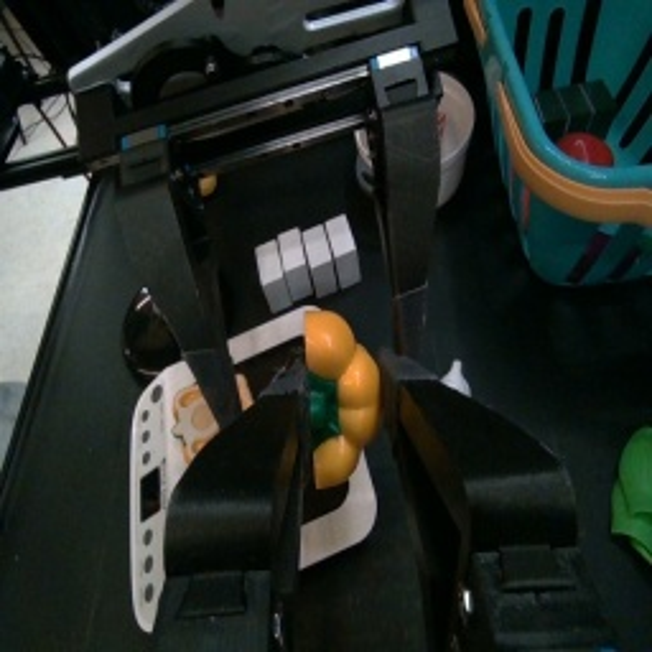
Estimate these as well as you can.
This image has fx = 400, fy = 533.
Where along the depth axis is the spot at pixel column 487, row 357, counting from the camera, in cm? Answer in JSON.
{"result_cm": 36.2}
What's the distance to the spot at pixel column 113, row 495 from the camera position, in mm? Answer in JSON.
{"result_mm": 380}
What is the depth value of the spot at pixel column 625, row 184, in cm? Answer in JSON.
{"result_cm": 24.0}
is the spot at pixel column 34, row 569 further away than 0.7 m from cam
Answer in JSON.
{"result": false}
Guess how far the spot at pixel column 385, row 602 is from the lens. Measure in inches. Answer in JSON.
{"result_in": 11.2}
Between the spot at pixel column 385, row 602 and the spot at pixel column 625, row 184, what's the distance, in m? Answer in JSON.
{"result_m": 0.258}
